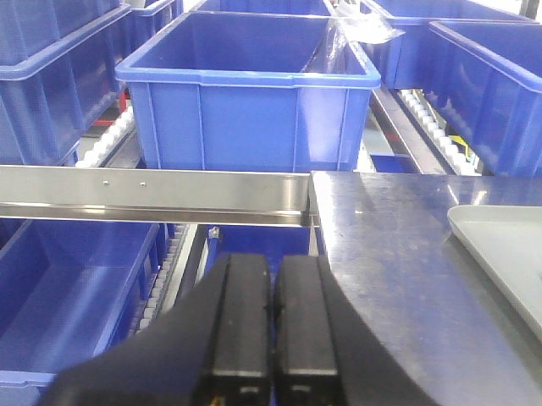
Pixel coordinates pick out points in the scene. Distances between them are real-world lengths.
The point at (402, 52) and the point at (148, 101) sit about 0.669 m from each other.
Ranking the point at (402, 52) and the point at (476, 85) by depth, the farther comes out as the point at (402, 52).
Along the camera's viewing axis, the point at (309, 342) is 0.080 m out.
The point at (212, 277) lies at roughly 0.104 m from the camera.
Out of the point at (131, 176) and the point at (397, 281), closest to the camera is the point at (397, 281).
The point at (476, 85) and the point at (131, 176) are 0.601 m apart.
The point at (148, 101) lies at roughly 0.576 m from the camera.
